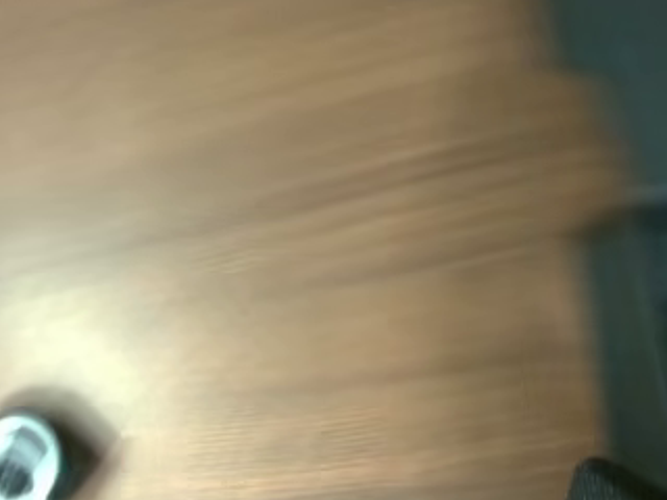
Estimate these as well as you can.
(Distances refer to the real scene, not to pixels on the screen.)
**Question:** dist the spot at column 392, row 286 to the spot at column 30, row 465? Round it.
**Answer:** ~20cm

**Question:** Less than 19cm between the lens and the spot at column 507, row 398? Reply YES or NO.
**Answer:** NO

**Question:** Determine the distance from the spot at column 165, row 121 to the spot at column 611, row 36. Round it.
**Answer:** ~22cm

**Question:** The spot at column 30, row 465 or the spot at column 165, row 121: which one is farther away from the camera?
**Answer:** the spot at column 165, row 121

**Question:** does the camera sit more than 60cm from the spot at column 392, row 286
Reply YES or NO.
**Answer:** NO

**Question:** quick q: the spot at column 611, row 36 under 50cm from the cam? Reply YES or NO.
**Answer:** YES

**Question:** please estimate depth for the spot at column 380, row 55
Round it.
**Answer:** ~37cm

